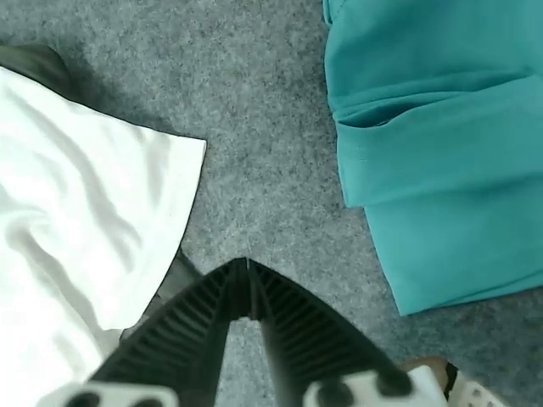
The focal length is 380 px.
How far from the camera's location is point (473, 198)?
220mm

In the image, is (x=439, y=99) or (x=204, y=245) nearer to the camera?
(x=439, y=99)

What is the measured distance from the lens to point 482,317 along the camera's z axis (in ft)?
0.738

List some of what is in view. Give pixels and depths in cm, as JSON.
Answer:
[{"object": "white shirt", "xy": [76, 212], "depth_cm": 22.6}]

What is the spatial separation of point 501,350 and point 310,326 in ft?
0.602

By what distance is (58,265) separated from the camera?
9.33 inches

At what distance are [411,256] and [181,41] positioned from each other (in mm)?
191

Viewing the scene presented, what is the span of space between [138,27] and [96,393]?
22.8 cm

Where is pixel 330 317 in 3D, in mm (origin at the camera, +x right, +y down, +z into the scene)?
(16, 30, 100)

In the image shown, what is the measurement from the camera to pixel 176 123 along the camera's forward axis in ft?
0.803

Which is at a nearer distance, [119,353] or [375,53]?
[119,353]

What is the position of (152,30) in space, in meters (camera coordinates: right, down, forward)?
(-0.073, -0.108, 0.239)

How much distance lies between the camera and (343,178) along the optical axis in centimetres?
22.6

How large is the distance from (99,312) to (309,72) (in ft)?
0.665

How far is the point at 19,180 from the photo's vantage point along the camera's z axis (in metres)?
0.222

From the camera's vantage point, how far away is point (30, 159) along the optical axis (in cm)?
22.1

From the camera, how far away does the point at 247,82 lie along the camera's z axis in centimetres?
23.4

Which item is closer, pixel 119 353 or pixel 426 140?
pixel 119 353
